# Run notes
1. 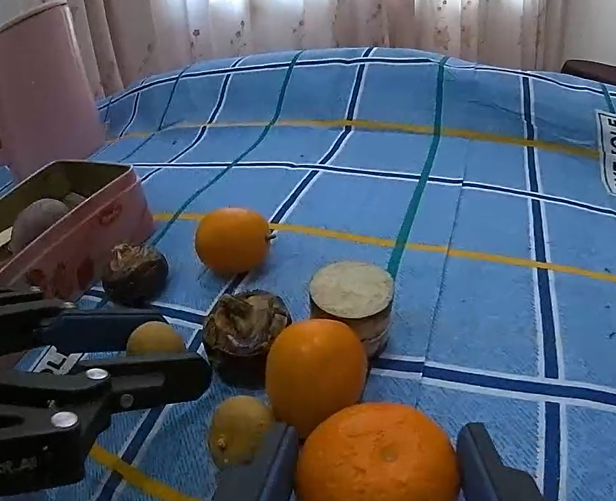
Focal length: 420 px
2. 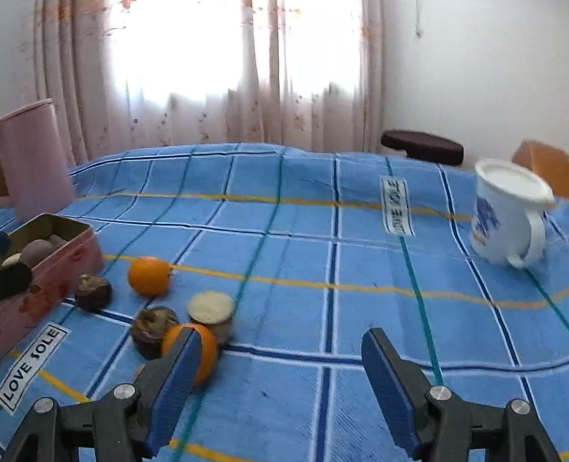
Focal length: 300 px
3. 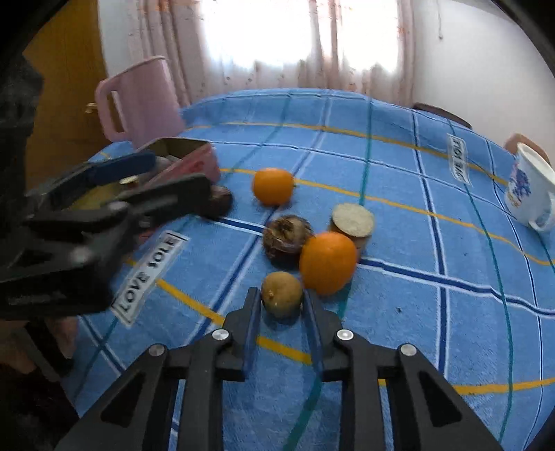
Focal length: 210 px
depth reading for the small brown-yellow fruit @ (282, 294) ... 11.0 centimetres
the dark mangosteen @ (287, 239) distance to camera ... 14.2 centimetres
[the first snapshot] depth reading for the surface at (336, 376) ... 12.8 centimetres
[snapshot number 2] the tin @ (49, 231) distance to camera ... 32.0 centimetres
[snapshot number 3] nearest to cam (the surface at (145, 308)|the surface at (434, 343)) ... the surface at (434, 343)
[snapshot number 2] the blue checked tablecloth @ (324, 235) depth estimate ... 32.5 centimetres
